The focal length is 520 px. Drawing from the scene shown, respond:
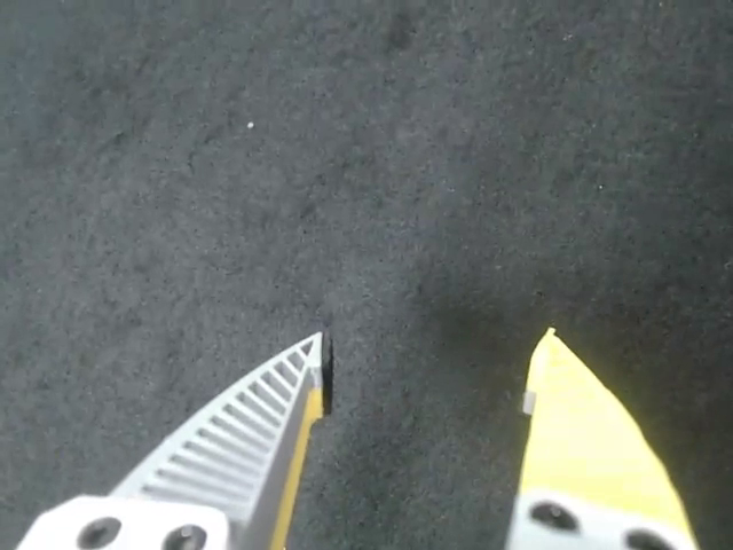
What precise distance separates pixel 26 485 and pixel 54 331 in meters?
0.059

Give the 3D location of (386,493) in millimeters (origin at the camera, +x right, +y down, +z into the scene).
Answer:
(11, 76, 178)

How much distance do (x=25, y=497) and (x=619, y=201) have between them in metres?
0.231

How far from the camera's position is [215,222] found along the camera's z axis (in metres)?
0.178

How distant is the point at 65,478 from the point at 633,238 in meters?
0.212

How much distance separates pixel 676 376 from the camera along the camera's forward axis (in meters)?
0.166

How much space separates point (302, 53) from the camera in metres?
0.171

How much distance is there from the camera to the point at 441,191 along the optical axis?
6.66 inches

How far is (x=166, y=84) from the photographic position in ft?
0.578

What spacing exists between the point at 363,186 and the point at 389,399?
72 millimetres

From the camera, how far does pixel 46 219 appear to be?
0.602ft

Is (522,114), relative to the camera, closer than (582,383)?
No

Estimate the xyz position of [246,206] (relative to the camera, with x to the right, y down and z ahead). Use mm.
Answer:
(-36, -21, 176)

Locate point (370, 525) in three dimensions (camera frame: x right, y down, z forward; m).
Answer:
(0.005, 0.088, 0.179)

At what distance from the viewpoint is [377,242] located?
6.79 inches

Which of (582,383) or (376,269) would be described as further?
(376,269)

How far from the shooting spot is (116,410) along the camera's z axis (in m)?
0.186

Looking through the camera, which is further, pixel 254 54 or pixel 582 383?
pixel 254 54

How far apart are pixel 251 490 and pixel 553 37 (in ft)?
0.509

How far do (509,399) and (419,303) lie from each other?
43 mm

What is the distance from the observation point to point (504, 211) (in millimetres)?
168
